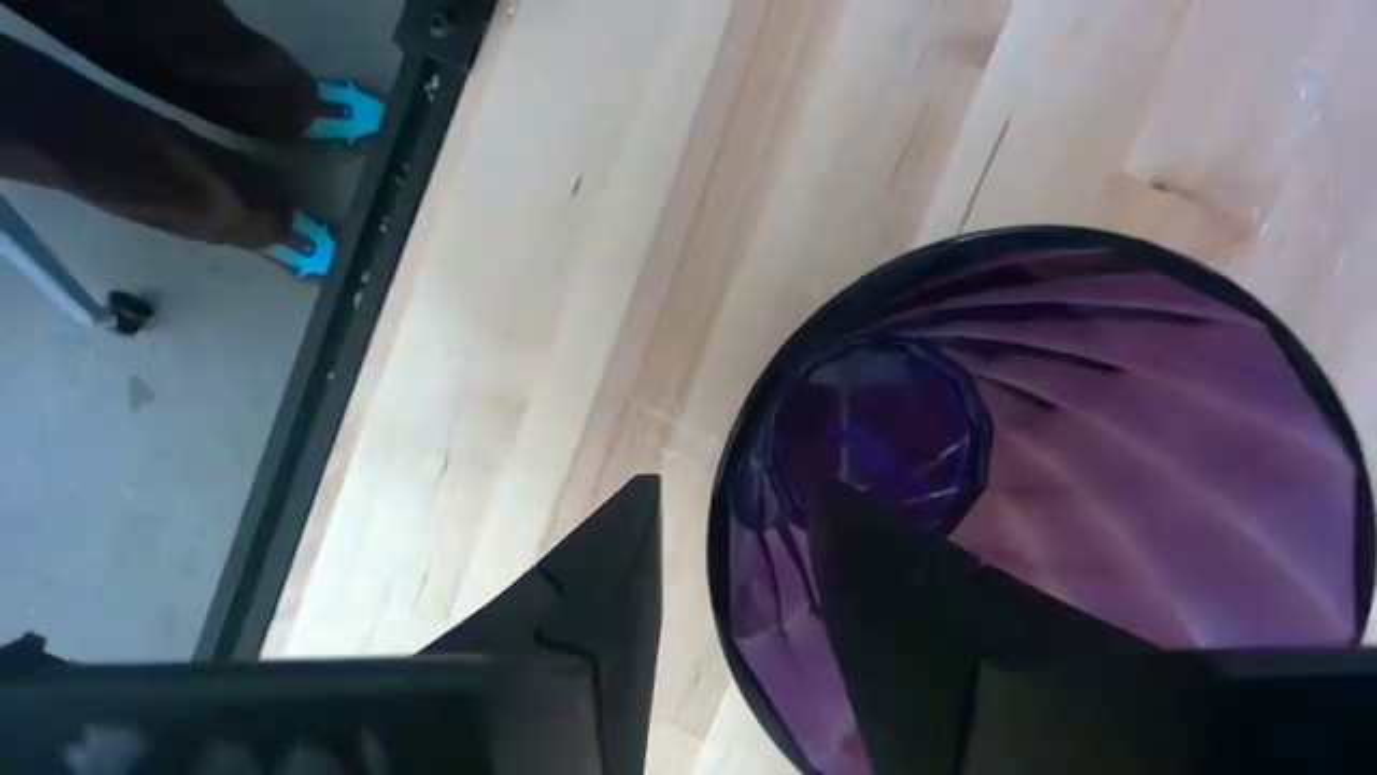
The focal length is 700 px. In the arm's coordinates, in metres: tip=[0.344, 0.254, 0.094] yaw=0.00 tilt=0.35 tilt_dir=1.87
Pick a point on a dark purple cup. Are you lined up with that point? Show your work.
Dark purple cup: pixel (1059, 397)
Going straight down, the gripper lands at: (755, 506)
Error right in the picture ≈ 0.045 m
Error up in the picture ≈ 0.017 m
Picture right, in the arm's axes = (cos(yaw), sin(yaw)) = (cos(0.00), sin(0.00)) = (1.000, 0.000)
Picture up, in the arm's axes = (-sin(yaw), cos(yaw)) = (0.000, 1.000)
Move = error right × picture right + error up × picture up = 0.045 × (1.000, 0.000) + 0.017 × (0.000, 1.000) = (0.045, 0.017) m
Target = tip + move = (0.344, 0.254) + (0.045, 0.017) = (0.389, 0.271) m
Distance to move = √(0.045² + 0.017²) = 0.048 m
Lined up (within 0.02 m)? 0.048 ≥ 0.02, so no
